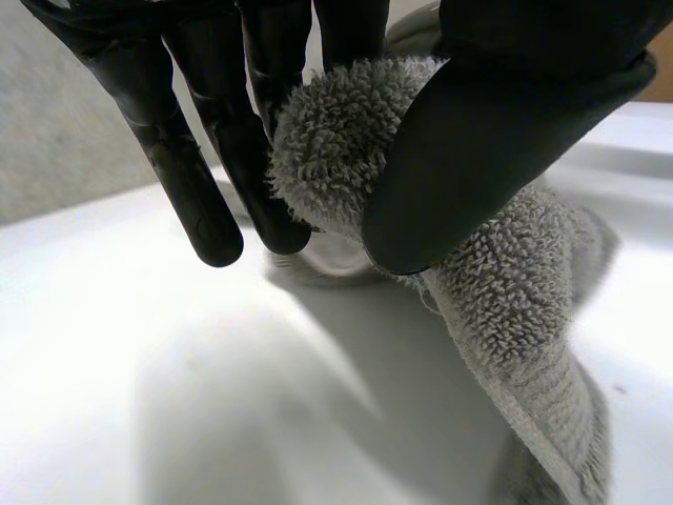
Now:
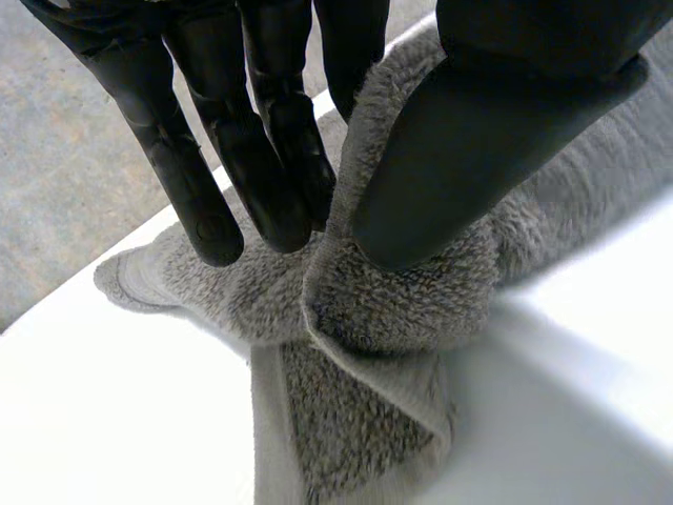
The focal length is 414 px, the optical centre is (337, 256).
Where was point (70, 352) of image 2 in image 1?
out of view
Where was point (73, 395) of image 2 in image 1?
out of view
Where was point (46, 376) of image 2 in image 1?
out of view
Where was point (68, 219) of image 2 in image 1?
out of view
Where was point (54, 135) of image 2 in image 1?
out of view
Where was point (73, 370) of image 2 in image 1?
out of view
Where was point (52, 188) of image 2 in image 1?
out of view
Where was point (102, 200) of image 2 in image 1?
out of view
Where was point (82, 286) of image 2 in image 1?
out of view
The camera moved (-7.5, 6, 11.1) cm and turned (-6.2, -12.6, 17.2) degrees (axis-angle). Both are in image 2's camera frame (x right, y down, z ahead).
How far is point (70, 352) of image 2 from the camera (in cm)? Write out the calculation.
In image 1: out of view, so can't triangulate
Depth by eye ~ 32.7 cm
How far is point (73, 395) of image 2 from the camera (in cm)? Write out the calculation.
In image 1: out of view, so can't triangulate
Depth by eye ~ 26.4 cm
